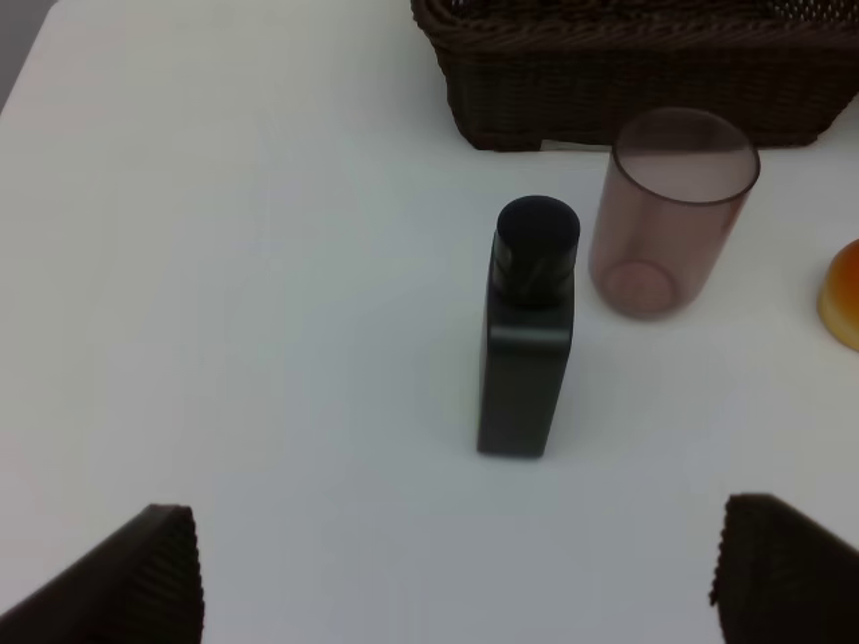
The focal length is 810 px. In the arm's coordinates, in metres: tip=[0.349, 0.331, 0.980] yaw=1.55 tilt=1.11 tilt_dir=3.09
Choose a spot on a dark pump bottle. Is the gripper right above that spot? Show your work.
Dark pump bottle: at (528, 334)
Spot straight below the gripper: below the picture
Error right in the picture ~ 0.041 m
Error up in the picture ~ 0.143 m
Picture right, in the arm's axes = (cos(yaw), sin(yaw)) = (cos(1.55), sin(1.55)) = (0.021, 1.000)
Picture up, in the arm's axes = (-sin(yaw), cos(yaw)) = (-1.000, 0.021)
Move = error right * picture right + error up * picture up = 0.041 * (0.021, 1.000) + 0.143 * (-1.000, 0.021) = (-0.142, 0.044) m
Goal = tip + move = (0.349, 0.331) + (-0.142, 0.044) = (0.207, 0.375) m
Length of the move = sqrt((-0.142)**2 + 0.044**2) = 0.149 m
Lined up (within 0.02 m)? 0.149 >= 0.02, so no
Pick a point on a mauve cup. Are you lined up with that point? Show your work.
Mauve cup: at (667, 215)
Spot straight below the gripper: below the picture
Error right in the picture ~ 0.111 m
Error up in the picture ~ 0.216 m
Picture right, in the arm's axes = (cos(yaw), sin(yaw)) = (cos(1.55), sin(1.55)) = (0.021, 1.000)
Picture up, in the arm's axes = (-sin(yaw), cos(yaw)) = (-1.000, 0.021)
Move = error right * picture right + error up * picture up = 0.111 * (0.021, 1.000) + 0.216 * (-1.000, 0.021) = (-0.214, 0.116) m
Goal = tip + move = (0.349, 0.331) + (-0.214, 0.116) = (0.135, 0.447) m
Length of the move = sqrt((-0.214)**2 + 0.116**2) = 0.243 m
Lined up (within 0.02 m)? 0.243 >= 0.02, so no
